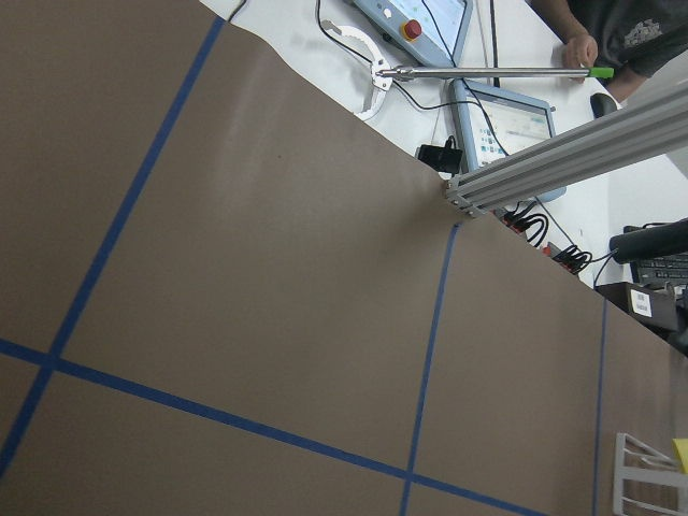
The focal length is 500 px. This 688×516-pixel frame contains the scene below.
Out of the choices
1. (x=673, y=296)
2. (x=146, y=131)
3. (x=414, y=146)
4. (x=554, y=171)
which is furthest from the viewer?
(x=673, y=296)

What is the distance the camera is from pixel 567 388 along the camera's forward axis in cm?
80.1

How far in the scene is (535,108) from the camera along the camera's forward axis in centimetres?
105.0

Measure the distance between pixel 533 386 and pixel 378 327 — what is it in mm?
307

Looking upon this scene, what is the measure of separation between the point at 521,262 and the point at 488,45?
0.521 m

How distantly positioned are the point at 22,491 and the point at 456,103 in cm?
83.5

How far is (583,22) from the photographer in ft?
4.683

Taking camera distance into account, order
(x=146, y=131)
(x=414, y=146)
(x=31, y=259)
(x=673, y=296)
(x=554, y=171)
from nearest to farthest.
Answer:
(x=31, y=259) < (x=146, y=131) < (x=554, y=171) < (x=414, y=146) < (x=673, y=296)

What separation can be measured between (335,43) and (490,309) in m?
0.481

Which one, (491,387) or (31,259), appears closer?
(31,259)

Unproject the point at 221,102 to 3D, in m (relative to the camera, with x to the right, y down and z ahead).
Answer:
(-0.131, -0.169, 0.536)

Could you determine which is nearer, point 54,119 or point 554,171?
point 54,119

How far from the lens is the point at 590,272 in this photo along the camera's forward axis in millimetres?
1111

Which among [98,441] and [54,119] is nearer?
[98,441]

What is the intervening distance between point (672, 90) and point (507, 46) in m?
0.678

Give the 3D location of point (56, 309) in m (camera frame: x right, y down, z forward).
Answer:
(-0.238, 0.041, 0.413)

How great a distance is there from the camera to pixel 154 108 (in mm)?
493

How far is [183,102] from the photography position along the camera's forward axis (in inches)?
20.14

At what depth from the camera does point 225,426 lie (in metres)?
0.475

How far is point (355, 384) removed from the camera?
22.40 inches

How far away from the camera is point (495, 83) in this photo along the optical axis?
3.324 ft

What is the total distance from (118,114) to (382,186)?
0.319 m

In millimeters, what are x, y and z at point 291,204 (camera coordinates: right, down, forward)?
(-59, -63, 564)
